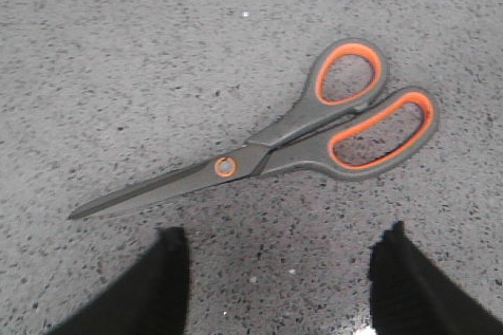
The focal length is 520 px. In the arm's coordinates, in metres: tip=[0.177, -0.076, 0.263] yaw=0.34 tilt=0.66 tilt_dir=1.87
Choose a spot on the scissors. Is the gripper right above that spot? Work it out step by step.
Scissors: at (301, 140)
Going straight down, the gripper lands at: (265, 274)
Gap right in the image ≈ 0.017 m
Gap up in the image ≈ 0.068 m
Image right, in the arm's axes = (cos(yaw), sin(yaw)) = (cos(0.34), sin(0.34)) = (0.943, 0.333)
Image up, in the arm's axes = (-sin(yaw), cos(yaw)) = (-0.333, 0.943)
Move = gap right × image right + gap up × image up = 0.017 × (0.943, 0.333) + 0.068 × (-0.333, 0.943) = (-0.007, 0.070) m
Goal = tip + move = (0.177, -0.076) + (-0.007, 0.070) = (0.170, -0.006) m
Length of the move = √((-0.007)² + 0.070²) = 0.070 m
Lined up (within 0.02 m)? 0.070 ≥ 0.02, so no
